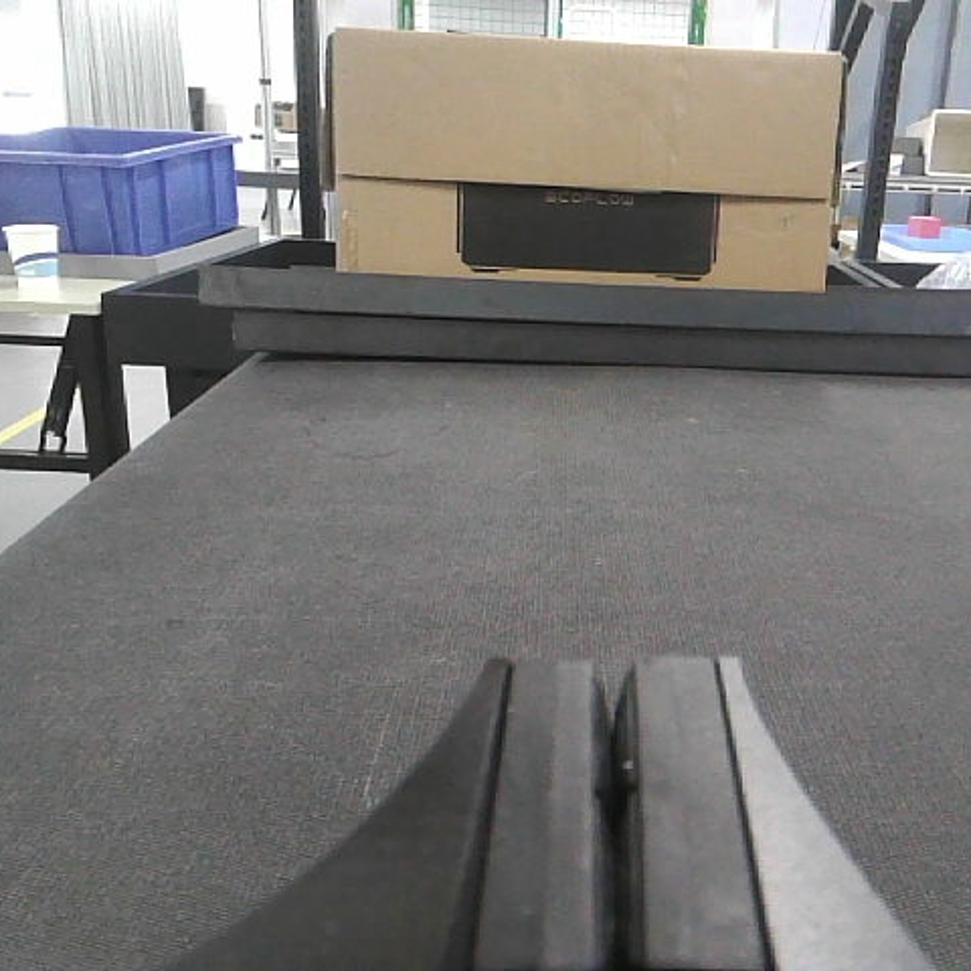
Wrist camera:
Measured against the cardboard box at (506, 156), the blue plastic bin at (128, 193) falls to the left in the image.
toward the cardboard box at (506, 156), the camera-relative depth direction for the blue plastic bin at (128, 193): closer
